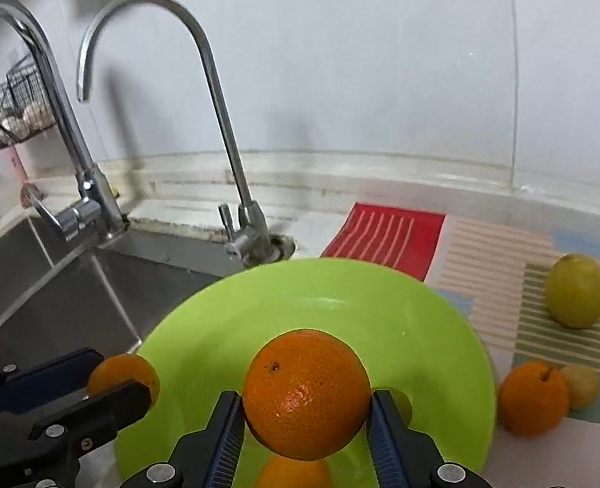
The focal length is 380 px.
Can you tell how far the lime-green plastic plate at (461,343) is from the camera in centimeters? 20.2 centimetres.
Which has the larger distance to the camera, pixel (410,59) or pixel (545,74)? Pixel (410,59) sits farther back.
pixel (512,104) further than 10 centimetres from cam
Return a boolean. true
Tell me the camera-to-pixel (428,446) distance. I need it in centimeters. Estimated at 7.9 centimetres.
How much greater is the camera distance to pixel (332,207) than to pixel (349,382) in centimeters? It's 28.9 centimetres farther away.
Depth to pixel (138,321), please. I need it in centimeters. I'd say 34.0 centimetres.
